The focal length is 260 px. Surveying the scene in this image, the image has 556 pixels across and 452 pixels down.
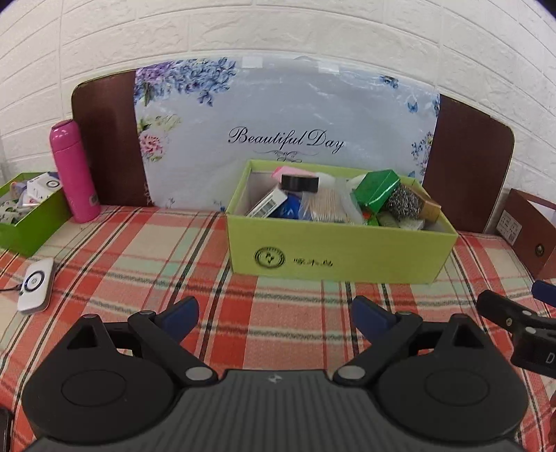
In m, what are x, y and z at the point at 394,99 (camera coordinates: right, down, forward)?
(0.179, -0.202, 0.317)

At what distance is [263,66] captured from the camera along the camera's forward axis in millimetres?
307

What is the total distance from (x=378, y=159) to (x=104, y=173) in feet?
1.627

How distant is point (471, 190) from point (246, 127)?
42.8 centimetres

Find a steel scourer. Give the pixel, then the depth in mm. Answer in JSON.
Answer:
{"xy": [403, 201], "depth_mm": 298}

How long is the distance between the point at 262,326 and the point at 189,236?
7.35 inches

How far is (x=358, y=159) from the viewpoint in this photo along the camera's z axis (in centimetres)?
37.8

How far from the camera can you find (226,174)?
407mm

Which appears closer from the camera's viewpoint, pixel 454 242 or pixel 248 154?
pixel 454 242

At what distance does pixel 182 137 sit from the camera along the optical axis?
14.47 inches

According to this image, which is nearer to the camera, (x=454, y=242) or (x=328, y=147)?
(x=454, y=242)

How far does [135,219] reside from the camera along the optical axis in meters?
0.404

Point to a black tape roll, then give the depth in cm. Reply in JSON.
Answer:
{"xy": [299, 183], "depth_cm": 30.7}

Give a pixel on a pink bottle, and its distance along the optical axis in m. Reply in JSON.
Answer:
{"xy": [72, 171], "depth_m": 0.345}

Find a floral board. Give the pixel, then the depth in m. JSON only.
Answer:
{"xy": [281, 136], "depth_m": 0.365}

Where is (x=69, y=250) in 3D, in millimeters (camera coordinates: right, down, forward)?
(-336, 25, 324)

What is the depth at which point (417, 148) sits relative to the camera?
35.5 centimetres

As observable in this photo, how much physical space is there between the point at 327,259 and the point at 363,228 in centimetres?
5.7

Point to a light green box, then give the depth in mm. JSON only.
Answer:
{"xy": [338, 251], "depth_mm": 283}

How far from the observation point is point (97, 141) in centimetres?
37.5

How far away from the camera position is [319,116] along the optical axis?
344mm

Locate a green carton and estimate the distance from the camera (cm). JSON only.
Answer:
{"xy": [376, 189], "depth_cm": 30.3}

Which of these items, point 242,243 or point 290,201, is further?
point 290,201
